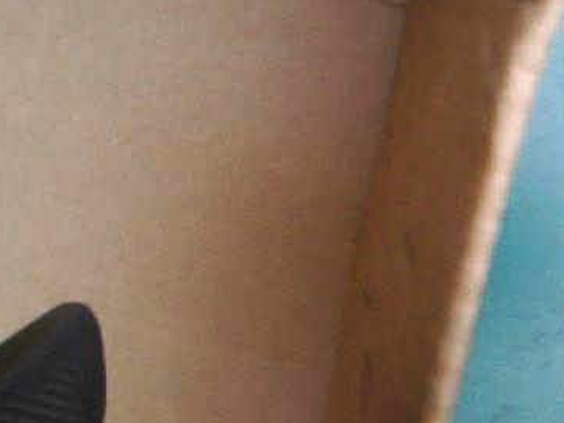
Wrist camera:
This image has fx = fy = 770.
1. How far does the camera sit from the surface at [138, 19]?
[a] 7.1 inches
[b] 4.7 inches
a
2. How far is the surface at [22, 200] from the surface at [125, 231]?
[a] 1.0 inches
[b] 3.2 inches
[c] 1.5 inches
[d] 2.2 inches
a
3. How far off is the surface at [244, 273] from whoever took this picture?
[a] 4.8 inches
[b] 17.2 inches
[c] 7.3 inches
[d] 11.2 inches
c
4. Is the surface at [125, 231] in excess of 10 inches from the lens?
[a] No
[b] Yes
a
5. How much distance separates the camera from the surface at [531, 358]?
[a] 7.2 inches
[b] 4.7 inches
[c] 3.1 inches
a
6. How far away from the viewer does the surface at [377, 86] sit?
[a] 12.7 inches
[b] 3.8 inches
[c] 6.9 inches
c
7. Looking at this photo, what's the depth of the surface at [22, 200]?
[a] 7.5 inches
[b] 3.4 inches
a
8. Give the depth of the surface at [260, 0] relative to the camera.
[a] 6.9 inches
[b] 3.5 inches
a
